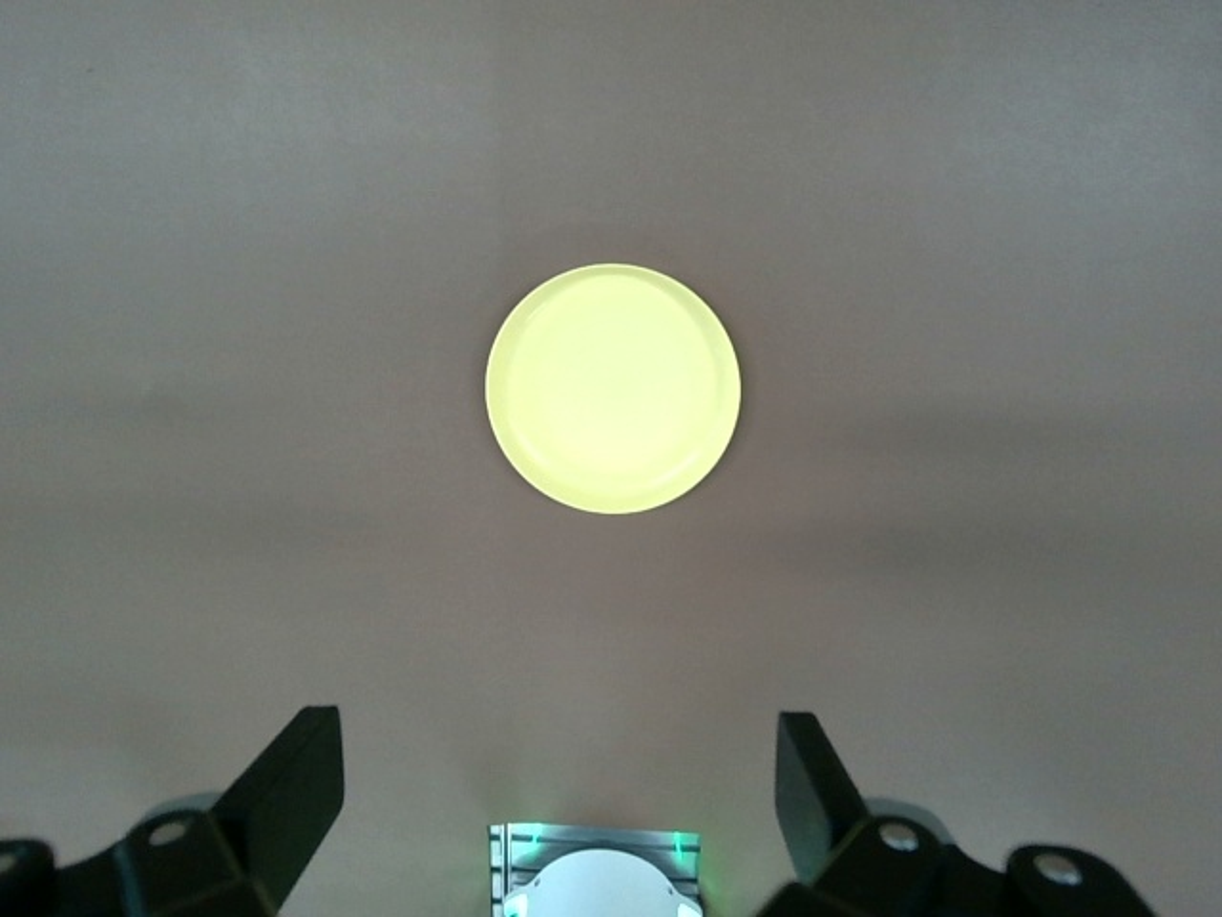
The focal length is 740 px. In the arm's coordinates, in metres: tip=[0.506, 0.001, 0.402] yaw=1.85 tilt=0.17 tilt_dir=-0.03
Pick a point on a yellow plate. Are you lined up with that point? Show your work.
Yellow plate: at (613, 390)
Spot straight below the gripper: (622, 392)
Error right in the picture ≈ -0.006 m
Error up in the picture ≈ 0.001 m
Picture right, in the arm's axes = (cos(yaw), sin(yaw)) = (cos(1.85), sin(1.85)) = (-0.276, 0.961)
Picture up, in the arm's axes = (-sin(yaw), cos(yaw)) = (-0.961, -0.276)
Move = error right × picture right + error up × picture up = -0.006 × (-0.276, 0.961) + 0.001 × (-0.961, -0.276) = (0.001, -0.006) m
New position = tip + move = (0.506, 0.001) + (0.001, -0.006) = (0.507, -0.005) m
Length of the move = √(0.001² + (-0.006)²) = 0.006 m
Lined up (within 0.02 m)? 0.006 < 0.02, so yes
